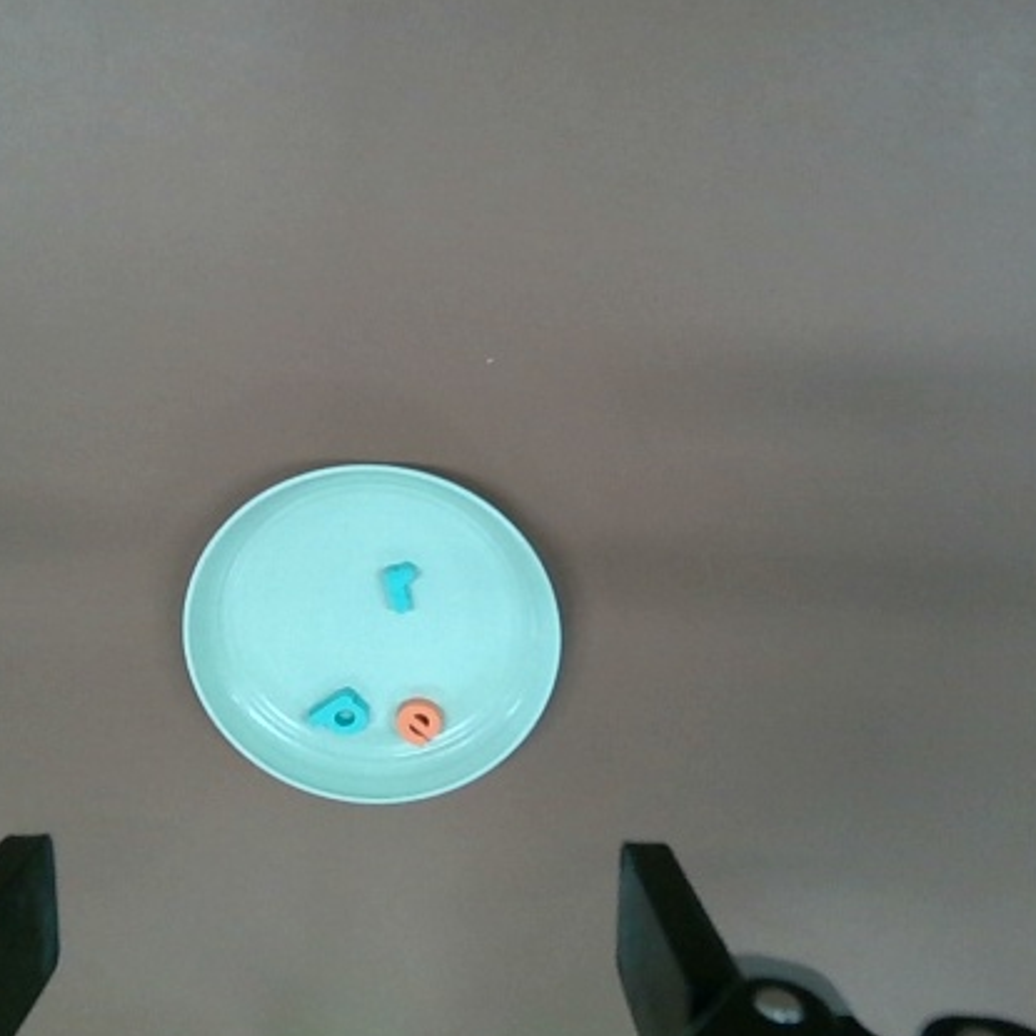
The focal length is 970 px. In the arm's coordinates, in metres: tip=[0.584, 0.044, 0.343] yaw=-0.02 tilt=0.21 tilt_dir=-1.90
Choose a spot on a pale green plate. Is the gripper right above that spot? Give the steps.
Pale green plate: at (273, 615)
Going straight down, the gripper lands at: (424, 419)
Offset right in the picture ≈ -0.084 m
Offset up in the picture ≈ -0.110 m
Picture right, in the arm's axes = (cos(yaw), sin(yaw)) = (cos(-0.02), sin(-0.02)) = (1.000, -0.020)
Picture up, in the arm's axes = (-sin(yaw), cos(yaw)) = (0.020, 1.000)
Move = offset right × picture right + offset up × picture up = -0.084 × (1.000, -0.020) + (-0.110) × (0.020, 1.000) = (-0.086, -0.108) m
Goal = tip + move = (0.584, 0.044) + (-0.086, -0.108) = (0.498, -0.064) m
Distance to move = √((-0.086)² + (-0.108)²) = 0.138 m
Lined up (within 0.02 m)? 0.138 ≥ 0.02, so no
